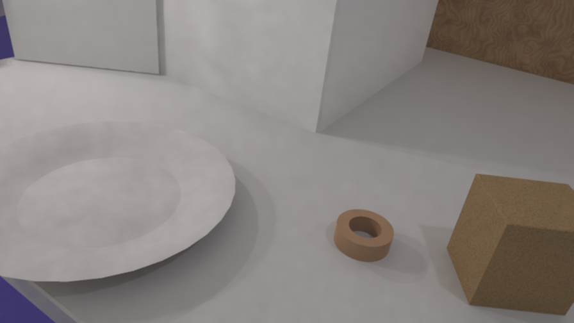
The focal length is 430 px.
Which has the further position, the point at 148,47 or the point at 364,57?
the point at 148,47

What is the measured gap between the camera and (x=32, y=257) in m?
0.347

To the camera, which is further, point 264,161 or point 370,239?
point 264,161

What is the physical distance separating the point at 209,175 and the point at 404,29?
1.660 ft

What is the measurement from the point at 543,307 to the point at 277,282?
0.744 ft

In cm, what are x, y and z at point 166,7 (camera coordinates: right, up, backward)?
(-19.0, 24.2, -68.0)

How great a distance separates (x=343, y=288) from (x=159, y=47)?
0.530 meters

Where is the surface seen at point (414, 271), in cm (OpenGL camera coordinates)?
(11.7, -10.1, -39.8)

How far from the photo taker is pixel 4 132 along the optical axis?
0.528 m

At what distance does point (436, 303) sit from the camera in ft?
1.206

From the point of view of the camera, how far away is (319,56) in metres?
0.567

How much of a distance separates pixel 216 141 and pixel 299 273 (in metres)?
0.247

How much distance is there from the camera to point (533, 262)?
34.2 cm

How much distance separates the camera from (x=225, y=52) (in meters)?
0.650

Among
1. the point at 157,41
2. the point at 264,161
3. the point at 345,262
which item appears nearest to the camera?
the point at 345,262

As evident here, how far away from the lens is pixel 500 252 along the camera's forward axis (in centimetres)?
33.8

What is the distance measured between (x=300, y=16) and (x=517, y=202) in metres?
0.348

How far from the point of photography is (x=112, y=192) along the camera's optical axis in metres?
0.443

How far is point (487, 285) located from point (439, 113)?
427 mm

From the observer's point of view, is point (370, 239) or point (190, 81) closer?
point (370, 239)

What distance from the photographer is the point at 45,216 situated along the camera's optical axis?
40.2cm

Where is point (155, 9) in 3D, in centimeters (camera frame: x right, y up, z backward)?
(-20.8, 23.9, -68.3)

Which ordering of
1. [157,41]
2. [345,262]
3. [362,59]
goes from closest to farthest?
[345,262] → [362,59] → [157,41]
